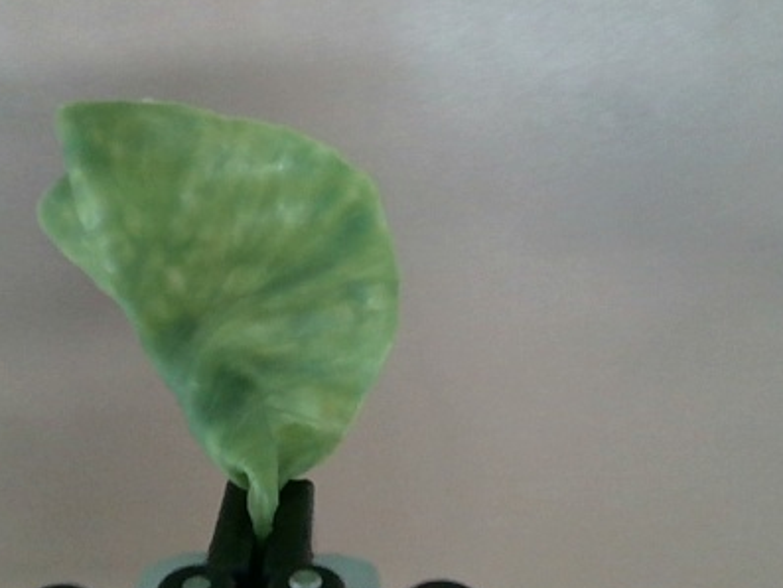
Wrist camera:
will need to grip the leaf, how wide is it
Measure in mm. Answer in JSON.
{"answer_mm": 65}
